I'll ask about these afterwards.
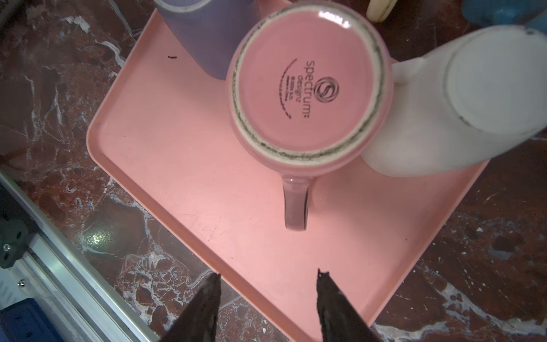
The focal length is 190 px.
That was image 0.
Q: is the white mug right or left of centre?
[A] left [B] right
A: B
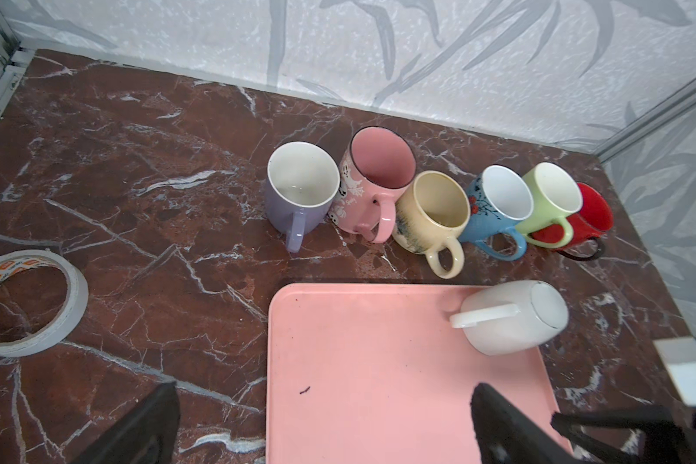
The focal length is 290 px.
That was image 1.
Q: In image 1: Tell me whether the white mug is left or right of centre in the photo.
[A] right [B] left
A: A
